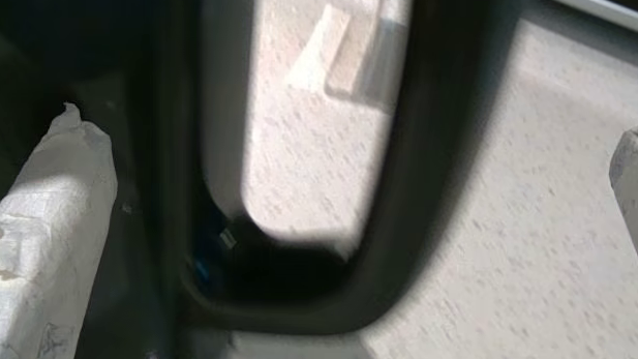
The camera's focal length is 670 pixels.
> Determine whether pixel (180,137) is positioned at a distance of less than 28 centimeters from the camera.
yes
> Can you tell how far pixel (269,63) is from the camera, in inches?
about 15.9 inches
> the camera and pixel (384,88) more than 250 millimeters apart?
yes
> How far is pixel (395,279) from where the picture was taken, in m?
about 0.147 meters
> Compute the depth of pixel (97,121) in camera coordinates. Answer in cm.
about 12.0 centimeters
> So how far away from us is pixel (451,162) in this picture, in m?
about 0.127 meters
